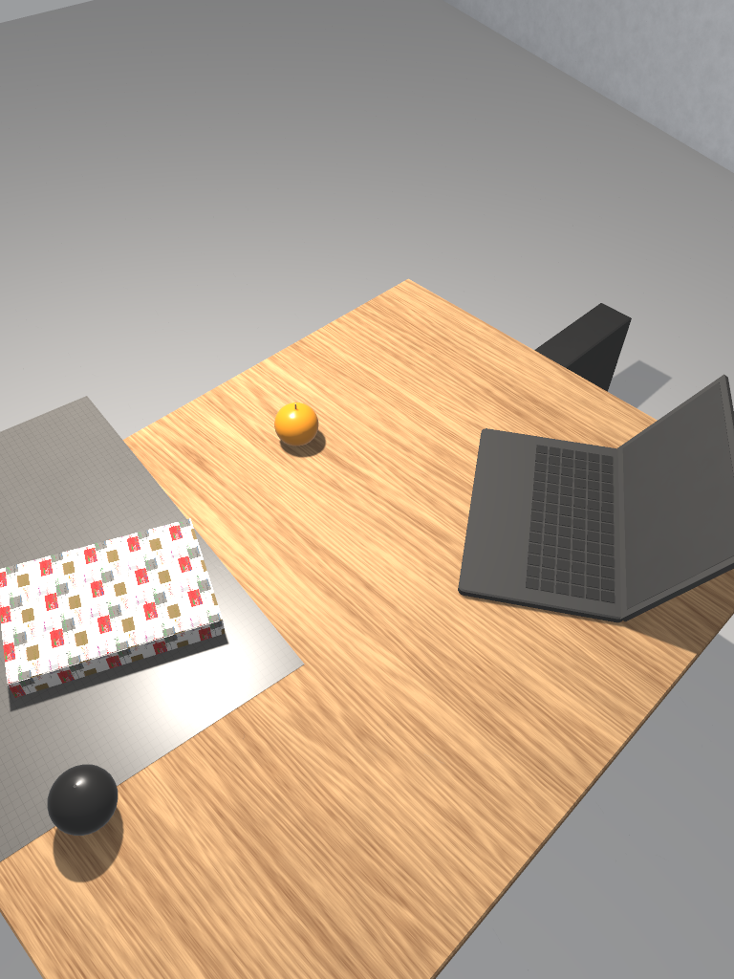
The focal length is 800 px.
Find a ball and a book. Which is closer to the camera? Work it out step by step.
Ball: pixel (82, 799), depth: about 77.3 cm
Book: pixel (104, 606), depth: about 96.0 cm
Depths: 77.3 < 96.0
Answer: ball
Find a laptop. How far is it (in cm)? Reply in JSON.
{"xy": [604, 514], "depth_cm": 110.4}
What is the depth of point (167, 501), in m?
1.11
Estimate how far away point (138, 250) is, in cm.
313.6
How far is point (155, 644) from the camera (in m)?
0.94
